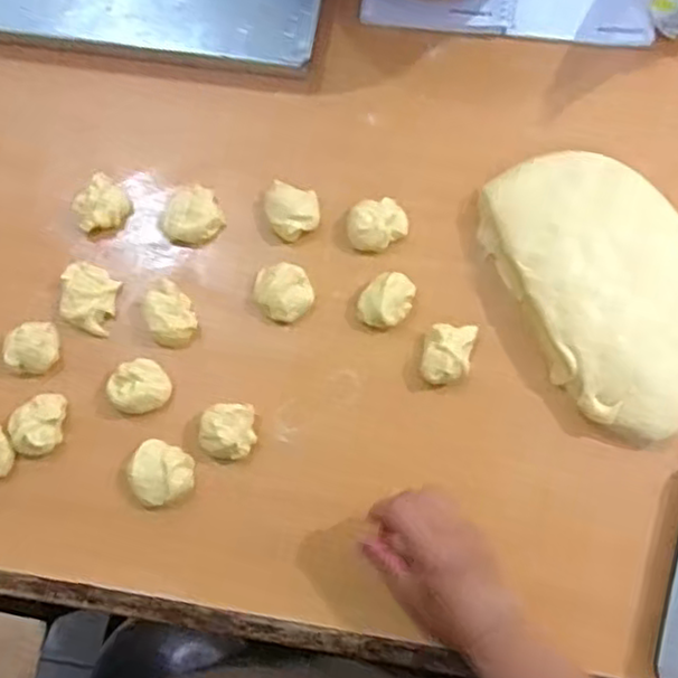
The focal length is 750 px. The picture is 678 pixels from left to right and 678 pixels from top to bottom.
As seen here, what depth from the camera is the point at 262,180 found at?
2.122 ft

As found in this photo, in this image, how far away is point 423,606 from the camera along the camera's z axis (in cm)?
50.2

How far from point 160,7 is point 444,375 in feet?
1.440

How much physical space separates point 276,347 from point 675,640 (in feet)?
1.165

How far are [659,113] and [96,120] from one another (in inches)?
19.37

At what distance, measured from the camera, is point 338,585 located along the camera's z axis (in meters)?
0.569

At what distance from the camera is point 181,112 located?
0.667 meters

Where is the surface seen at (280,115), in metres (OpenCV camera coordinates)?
(-0.054, -0.200, 0.662)

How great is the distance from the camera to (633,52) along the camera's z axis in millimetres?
678

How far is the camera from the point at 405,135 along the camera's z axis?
66.7 centimetres

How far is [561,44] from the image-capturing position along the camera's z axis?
67.9cm

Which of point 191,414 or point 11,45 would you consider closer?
point 191,414

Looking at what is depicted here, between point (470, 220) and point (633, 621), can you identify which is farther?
point (470, 220)

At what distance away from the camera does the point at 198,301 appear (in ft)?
2.029

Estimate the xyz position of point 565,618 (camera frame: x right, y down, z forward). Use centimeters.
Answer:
(16.0, 19.9, 55.5)

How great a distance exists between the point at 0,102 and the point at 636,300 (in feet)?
1.836

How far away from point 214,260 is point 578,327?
0.296 m

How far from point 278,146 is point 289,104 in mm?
43

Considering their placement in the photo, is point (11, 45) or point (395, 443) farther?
point (11, 45)

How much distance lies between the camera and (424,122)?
672 mm

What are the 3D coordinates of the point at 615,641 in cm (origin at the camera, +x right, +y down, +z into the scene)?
(19.4, 21.3, 55.1)
